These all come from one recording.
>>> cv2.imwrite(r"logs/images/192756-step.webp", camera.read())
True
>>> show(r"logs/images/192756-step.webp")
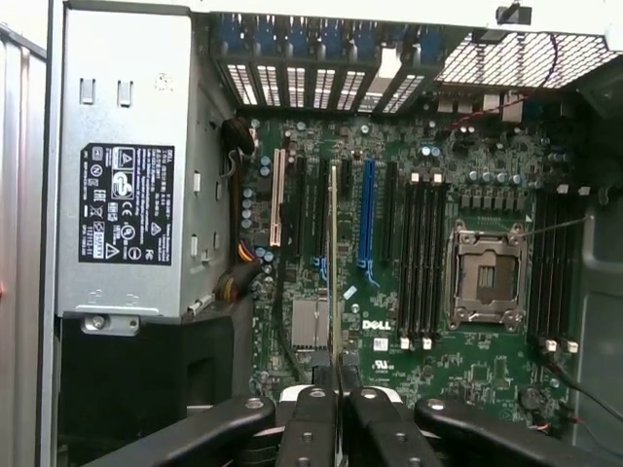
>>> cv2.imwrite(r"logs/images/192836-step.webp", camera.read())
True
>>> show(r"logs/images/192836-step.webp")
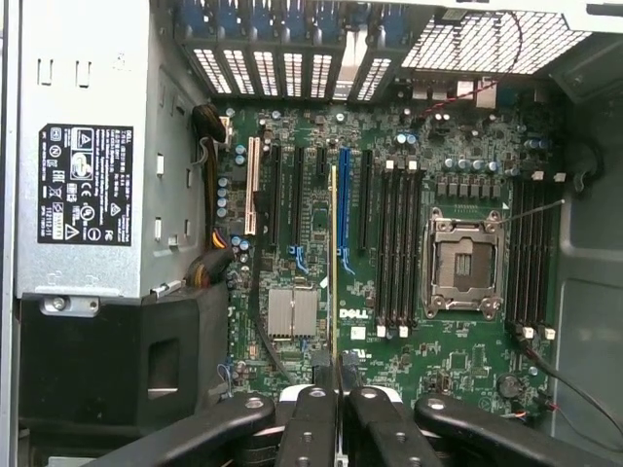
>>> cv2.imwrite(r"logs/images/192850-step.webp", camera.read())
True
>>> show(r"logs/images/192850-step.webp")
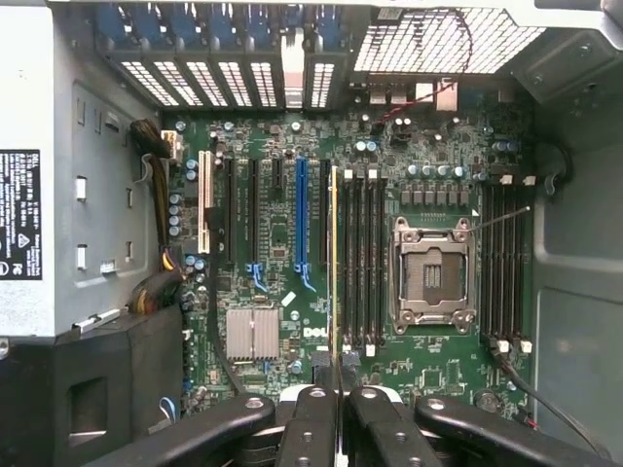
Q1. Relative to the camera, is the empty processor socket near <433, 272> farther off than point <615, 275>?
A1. yes

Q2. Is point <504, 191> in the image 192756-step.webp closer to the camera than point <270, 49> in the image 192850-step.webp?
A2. no

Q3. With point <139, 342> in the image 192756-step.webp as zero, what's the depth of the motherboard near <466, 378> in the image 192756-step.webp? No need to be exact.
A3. approximately 0.16 meters

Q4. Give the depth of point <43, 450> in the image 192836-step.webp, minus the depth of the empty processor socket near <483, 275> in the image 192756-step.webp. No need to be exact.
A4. -0.14 meters

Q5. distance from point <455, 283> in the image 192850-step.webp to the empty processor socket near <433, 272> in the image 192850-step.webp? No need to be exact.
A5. approximately 0.02 meters

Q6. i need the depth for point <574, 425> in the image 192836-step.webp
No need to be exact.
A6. approximately 0.34 meters

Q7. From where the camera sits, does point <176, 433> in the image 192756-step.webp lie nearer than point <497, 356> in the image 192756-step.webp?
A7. yes

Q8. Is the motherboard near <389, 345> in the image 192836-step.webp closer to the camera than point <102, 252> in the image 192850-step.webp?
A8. no

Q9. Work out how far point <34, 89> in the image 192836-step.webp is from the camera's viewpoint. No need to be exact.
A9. approximately 0.20 meters

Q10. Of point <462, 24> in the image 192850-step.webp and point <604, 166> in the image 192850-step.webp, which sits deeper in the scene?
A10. point <604, 166> in the image 192850-step.webp

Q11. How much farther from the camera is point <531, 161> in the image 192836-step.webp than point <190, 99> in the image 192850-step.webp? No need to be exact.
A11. 0.05 meters

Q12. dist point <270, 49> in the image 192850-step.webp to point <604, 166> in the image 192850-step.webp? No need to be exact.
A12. approximately 0.25 meters

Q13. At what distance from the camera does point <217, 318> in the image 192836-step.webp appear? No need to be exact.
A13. approximately 0.29 meters

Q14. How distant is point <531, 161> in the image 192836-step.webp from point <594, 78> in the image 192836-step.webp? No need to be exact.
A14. approximately 0.09 meters

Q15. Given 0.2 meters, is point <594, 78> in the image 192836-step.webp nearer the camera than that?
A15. no

